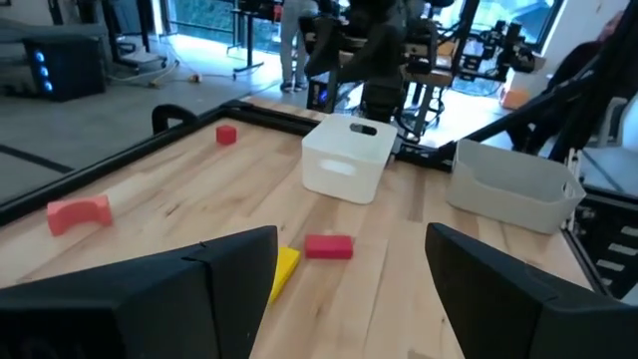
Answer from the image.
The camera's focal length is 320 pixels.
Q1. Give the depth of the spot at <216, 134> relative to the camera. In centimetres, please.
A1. It's roughly 66.3 cm from the lens.

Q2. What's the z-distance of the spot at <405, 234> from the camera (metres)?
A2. The depth is 0.485 m.

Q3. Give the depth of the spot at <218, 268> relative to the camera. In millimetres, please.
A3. Maybe 67 mm.

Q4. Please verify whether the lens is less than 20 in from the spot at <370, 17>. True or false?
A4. true

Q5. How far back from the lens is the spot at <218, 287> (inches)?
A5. I'd say 2.6 in.

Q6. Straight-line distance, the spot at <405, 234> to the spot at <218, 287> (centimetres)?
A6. My estimate is 44.8 cm.

